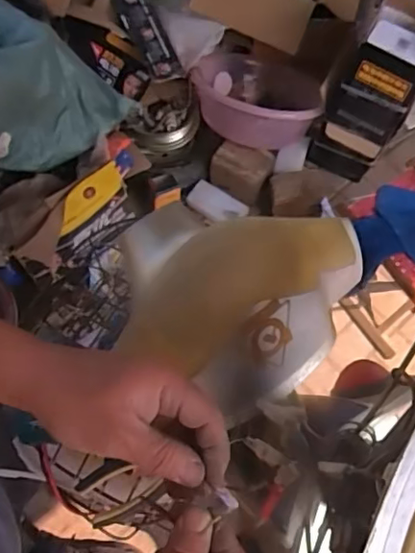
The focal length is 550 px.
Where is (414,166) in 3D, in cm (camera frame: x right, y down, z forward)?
(48.4, -25.1, 128.0)

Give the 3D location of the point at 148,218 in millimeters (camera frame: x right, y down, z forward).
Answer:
(-59, -57, 577)

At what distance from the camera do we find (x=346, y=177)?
5.162 feet

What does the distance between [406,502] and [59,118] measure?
1.18 meters

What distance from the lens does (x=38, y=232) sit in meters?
1.30

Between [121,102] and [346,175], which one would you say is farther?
[346,175]

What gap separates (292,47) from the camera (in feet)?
5.06

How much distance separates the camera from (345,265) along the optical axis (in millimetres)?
591

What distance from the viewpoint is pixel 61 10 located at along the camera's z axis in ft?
4.60

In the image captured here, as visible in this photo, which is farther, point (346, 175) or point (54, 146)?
point (346, 175)

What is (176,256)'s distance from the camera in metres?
0.52

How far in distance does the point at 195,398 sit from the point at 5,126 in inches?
40.81

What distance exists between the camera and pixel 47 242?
1.31 meters

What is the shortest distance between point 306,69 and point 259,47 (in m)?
0.14

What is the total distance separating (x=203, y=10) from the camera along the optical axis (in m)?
1.58

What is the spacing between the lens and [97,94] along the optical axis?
1.35m

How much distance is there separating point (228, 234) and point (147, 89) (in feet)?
3.70

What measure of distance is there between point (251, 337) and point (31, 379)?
9.25 inches

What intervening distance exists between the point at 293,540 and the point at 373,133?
111.9 cm

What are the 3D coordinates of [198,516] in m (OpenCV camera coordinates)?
(-0.005, 0.138, 0.306)

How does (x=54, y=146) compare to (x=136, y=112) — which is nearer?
(x=54, y=146)
